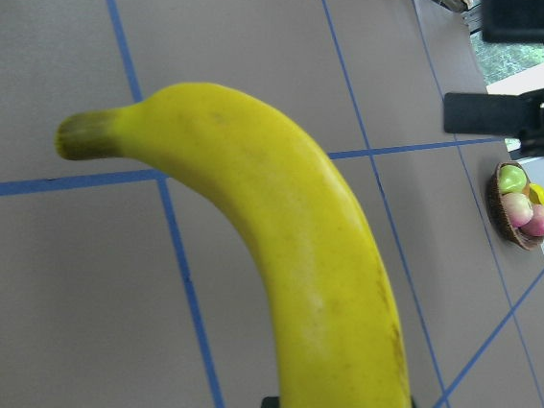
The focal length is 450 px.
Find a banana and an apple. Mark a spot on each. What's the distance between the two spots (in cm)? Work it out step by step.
Banana: pixel (209, 134), depth ≈ 13.2 cm
Apple: pixel (512, 178), depth ≈ 108.6 cm
Gap across the image ≈ 53.1 cm
Depth gap = 108.6 - 13.2 = 95.4 cm
Straight-line distance = sqrt(gap across the image^2 + depth gap^2) = sqrt(53.1^2 + 95.4^2) = 109.2 cm
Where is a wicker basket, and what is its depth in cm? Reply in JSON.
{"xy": [512, 234], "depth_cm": 105.8}
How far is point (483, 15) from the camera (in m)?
0.127
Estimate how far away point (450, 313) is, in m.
0.783
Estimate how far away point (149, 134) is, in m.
0.143
